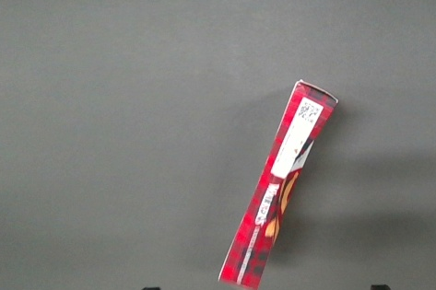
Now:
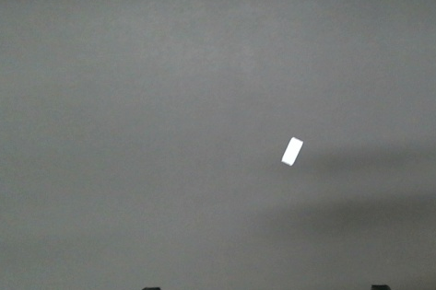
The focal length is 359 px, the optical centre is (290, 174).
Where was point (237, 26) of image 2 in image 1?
[222, 19]
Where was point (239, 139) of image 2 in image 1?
[224, 154]
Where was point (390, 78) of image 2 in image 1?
[407, 84]
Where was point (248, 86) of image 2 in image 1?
[235, 91]
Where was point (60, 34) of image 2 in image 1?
[20, 28]
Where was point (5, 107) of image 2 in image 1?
out of view
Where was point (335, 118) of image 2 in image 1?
[339, 131]
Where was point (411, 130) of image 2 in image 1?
[433, 147]
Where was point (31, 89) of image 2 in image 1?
out of view
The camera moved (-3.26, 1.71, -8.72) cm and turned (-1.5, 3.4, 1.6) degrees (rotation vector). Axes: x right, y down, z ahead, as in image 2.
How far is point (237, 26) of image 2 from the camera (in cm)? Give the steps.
Same point in image 1: (222, 19)
Lens distortion: small
With the camera's turn undone = (222, 19) rotated by (1.5, -3.4, -1.6) degrees = (194, 8)
Shift in x = 194 - 237 = -43 px
Pixels from centre = 194 - 290 = -96 px
Depth = (focal length * move right - pixels from centre * move ahead) / shift = (359 * (-3.26) - (-96) * (-8.72)) / (-43) = (-1170.34 - 837.12) / (-43) = -2007.46 / (-43) = 46.7 cm
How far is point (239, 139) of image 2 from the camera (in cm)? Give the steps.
Same point in image 1: (224, 154)
Lens distortion: small
With the camera's turn undone = (224, 154) rotated by (1.5, -3.4, -1.6) degrees = (201, 146)
Shift in x = 201 - 239 = -38 px
Pixels from centre = 201 - 290 = -89 px
Depth = (focal length * move right - pixels from centre * move ahead) / shift = (359 * (-3.26) - (-89) * (-8.72)) / (-38) = (-1170.34 - 776.08) / (-38) = -1946.42 / (-38) = 51.2 cm
